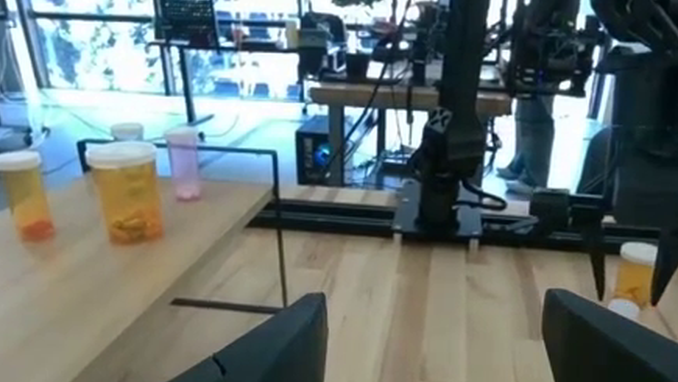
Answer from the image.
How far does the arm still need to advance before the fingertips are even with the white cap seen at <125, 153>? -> Approximately 249 millimeters.
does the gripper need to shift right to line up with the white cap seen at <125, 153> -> No.
